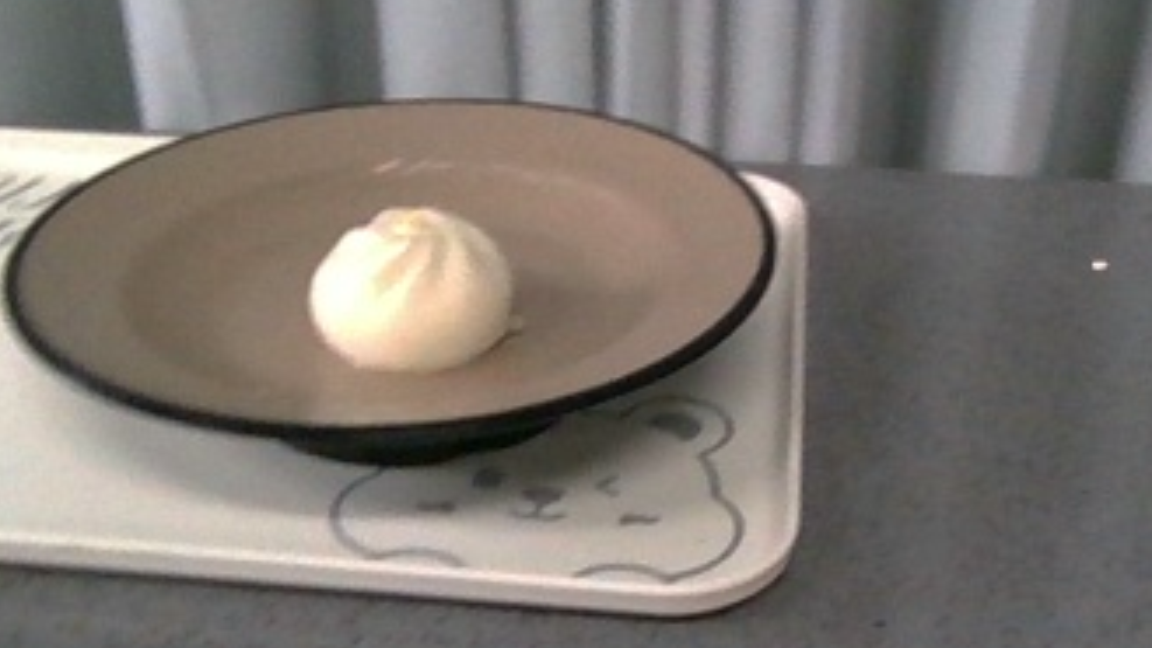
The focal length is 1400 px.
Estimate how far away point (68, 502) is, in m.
0.39
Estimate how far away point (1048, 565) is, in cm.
38.3
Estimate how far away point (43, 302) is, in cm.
38.9
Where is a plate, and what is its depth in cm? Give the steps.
Pixel: (155, 281)
Edges: (5, 283), (765, 283)
Apparent size = 765 - 5 = 760 px
Real size: about 21.8 cm
Distance = focal length * real size / apparent size = 1400 * 21.8 / 760 = 40.2 cm
